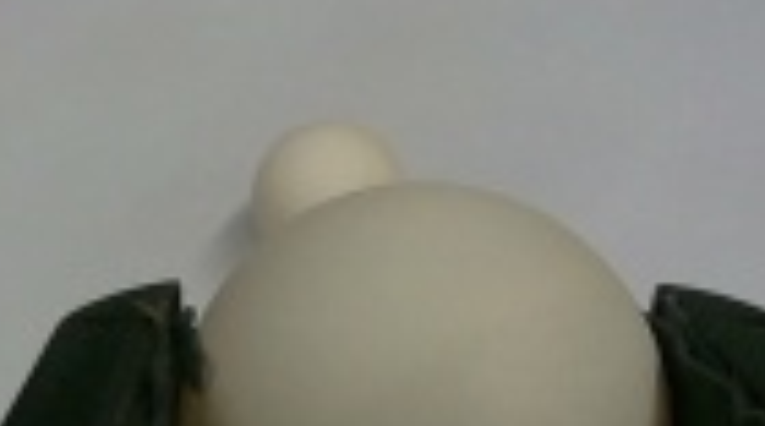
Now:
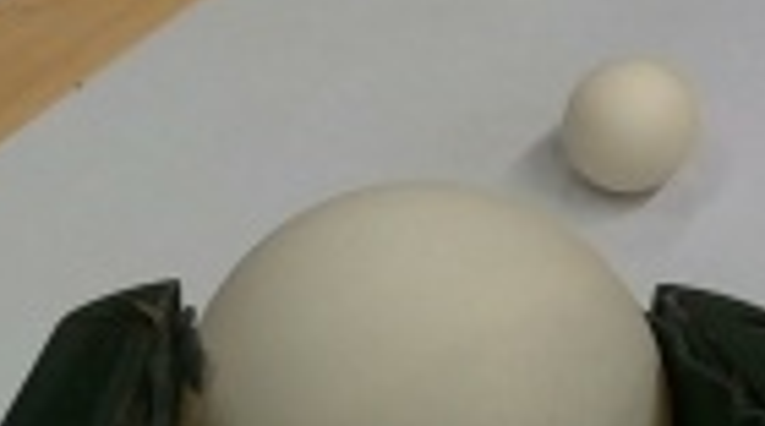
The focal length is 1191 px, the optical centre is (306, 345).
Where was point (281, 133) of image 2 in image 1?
out of view
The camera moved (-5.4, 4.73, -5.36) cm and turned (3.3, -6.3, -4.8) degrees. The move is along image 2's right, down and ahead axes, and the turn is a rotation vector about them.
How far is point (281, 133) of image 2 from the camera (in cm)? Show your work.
Match in image 1: out of view, so can't triangulate
Depth by eye ≈ 40.1 cm
